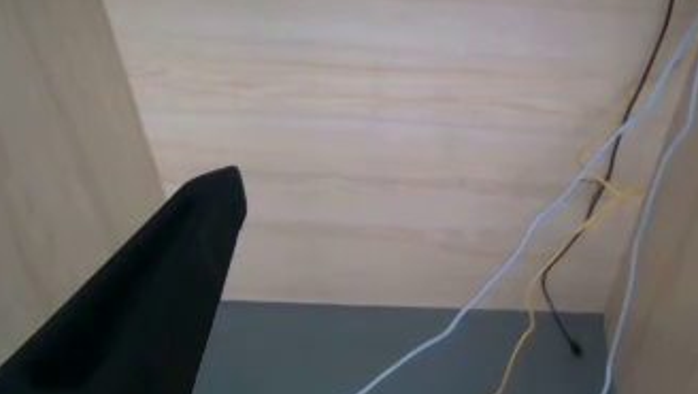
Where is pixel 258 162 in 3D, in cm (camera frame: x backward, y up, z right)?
(-101.5, 4.5, -12.2)

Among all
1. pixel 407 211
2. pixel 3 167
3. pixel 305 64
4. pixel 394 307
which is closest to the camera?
pixel 3 167

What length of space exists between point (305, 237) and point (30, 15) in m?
0.506

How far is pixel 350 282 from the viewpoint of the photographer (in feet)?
3.886

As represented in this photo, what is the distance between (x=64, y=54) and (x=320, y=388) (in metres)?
0.617

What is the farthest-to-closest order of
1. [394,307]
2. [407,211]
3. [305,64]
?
[394,307] → [407,211] → [305,64]

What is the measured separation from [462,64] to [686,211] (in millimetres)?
333

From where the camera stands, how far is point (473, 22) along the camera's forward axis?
822mm

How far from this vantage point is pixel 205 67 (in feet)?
2.979

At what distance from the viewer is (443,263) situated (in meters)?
1.128

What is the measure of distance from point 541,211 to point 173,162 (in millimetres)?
534

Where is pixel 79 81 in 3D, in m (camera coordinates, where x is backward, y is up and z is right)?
(-0.826, 0.124, -0.289)

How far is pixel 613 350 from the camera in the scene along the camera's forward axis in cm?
107.2

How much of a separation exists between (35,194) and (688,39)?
729mm

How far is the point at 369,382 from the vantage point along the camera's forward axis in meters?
1.127

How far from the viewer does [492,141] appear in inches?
37.10

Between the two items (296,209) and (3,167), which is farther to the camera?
(296,209)

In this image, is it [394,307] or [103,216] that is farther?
[394,307]

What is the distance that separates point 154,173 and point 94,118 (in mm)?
166

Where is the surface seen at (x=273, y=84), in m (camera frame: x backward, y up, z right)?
(-0.915, 0.140, -0.092)

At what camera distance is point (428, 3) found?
0.812m

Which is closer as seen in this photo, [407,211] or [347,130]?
[347,130]

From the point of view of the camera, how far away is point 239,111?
0.951m
